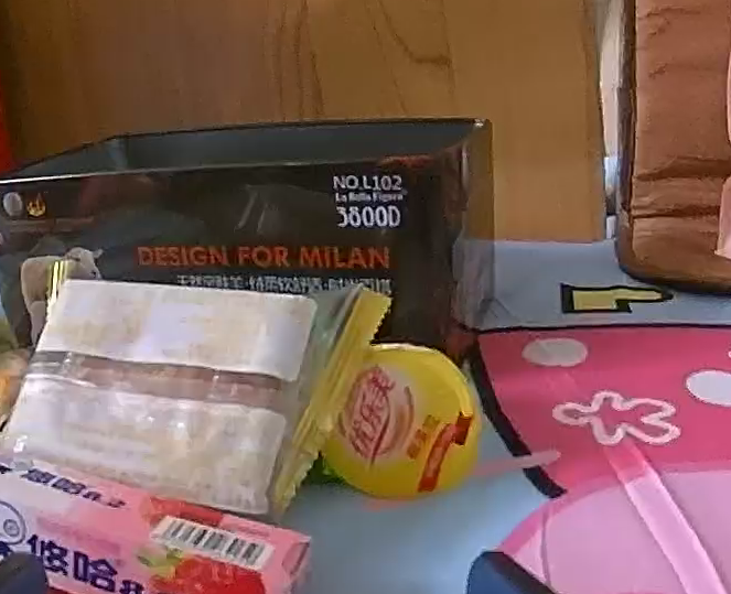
### is pixel column 58, row 255 closer than 200 millimetres to the camera
No

### What is the Euclidean distance between pixel column 249, row 367 and pixel column 58, row 255? (in mm) Roughly is fine.
150

### Distance of pixel column 304, row 183 relative to pixel column 148, row 117? (in mm) Roughly is fine.
317

